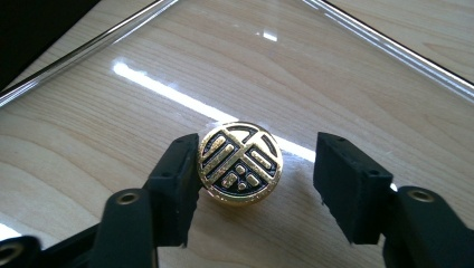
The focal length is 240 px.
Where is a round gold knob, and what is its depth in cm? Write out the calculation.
Position in the image: (239, 153)
Opposite edges: (198, 163), (282, 163)
Apparent size = 282 - 198 = 84 px
Actual size ~ 2.9 cm
Depth = focal length * actual size / apparent size = 240 * 2.9 / 84 = 8.3 cm
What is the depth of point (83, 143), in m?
0.128
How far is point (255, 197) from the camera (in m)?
0.080
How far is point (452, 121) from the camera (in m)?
0.132
